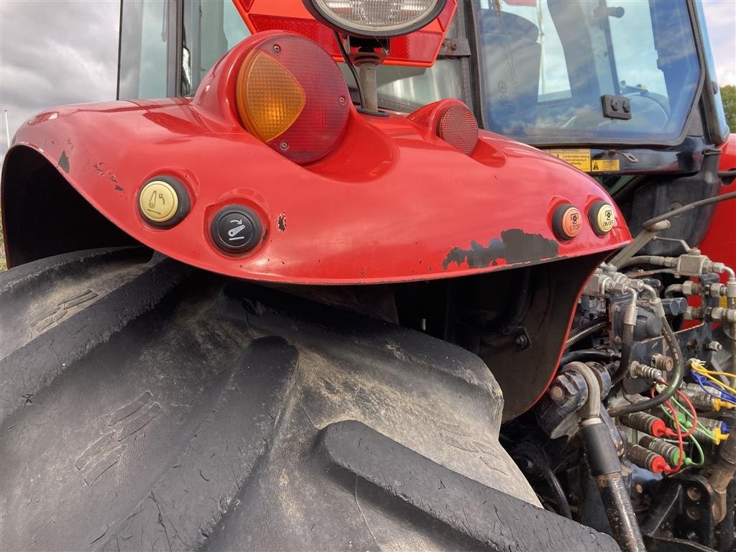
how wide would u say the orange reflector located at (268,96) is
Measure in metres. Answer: 0.075
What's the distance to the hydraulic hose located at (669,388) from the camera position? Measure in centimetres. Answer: 127.0
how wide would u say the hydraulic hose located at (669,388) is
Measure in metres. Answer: 0.017
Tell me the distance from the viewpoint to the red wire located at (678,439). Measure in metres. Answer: 1.360
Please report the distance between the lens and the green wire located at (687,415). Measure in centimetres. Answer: 145.2
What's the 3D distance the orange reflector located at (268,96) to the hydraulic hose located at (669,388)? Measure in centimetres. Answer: 89.9
